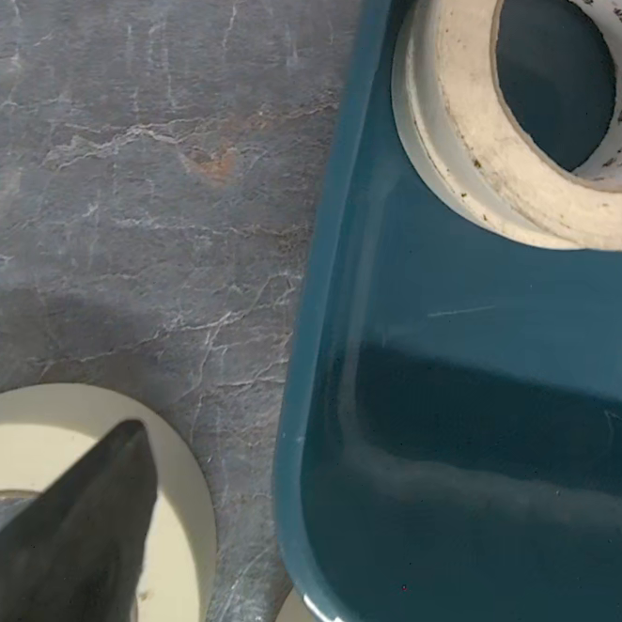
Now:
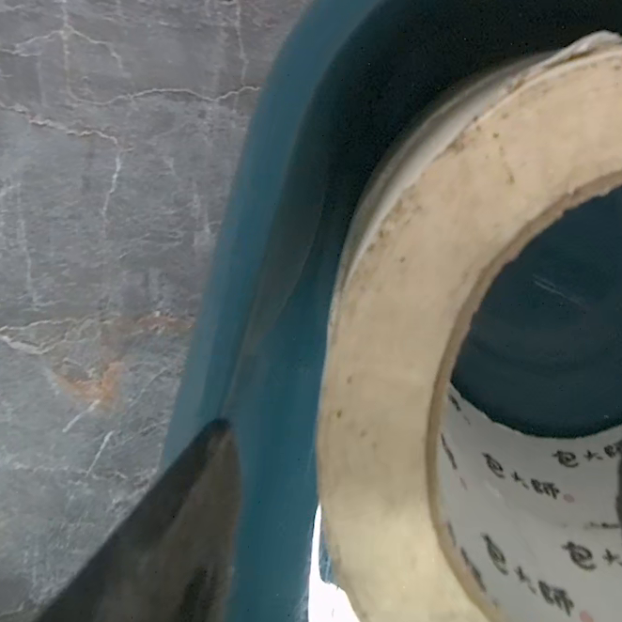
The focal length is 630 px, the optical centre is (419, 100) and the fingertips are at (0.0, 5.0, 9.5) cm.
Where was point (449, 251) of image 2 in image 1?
out of view
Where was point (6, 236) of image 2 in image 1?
[153, 60]
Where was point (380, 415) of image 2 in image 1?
[467, 31]
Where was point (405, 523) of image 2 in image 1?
[481, 89]
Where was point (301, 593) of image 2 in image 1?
[363, 270]
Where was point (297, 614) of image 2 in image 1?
[359, 302]
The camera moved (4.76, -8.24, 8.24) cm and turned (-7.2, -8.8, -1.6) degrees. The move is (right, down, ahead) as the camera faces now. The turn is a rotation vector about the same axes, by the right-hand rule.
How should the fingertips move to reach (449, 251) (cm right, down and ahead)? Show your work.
Match in image 1: out of view, so can't triangulate
Depth: about 8.8 cm
Right of the camera = (x - centre x) * depth / focal length = (449 - 419) * 8.8 / 630 = 0.4 cm
Down from the camera = (y - centre y) * depth / focal length = (251 - 100) * 8.8 / 630 = 2.1 cm
Offset = (right, down, depth) - fingertips = (0.4, 2.1, 8.8) - (0.0, 5.0, 9.5) = (0.4, -2.9, -0.7) cm
Between the fingers? no
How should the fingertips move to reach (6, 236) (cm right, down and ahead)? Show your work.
Match in image 1: (153, 60)
Lens distortion: small
Corrected for the turn = (153, 60) rotated by (7.2, 8.8, 1.6) degrees = (260, -22)
Disparity in y = -22 - 236 = -258 px
Pixels from centre = -22 - 100 = -122 px
Depth = (focal length * move down - pixels from centre * move ahead) / disparity = (630 * (-8.24) - (-122) * 8.24) / (-258) = (-5191.2 - (-1005.28)) / (-258) = -4185.92 / (-258) = 16.2 cm
Right of the camera: about -10.7 cm
Down from the camera: about 3.3 cm
Offset = (right, down, depth) - fingertips = (-10.7, 3.3, 16.2) - (0.0, 5.0, 9.5) = (-10.7, -1.7, 6.7) cm
Between the fingers? no
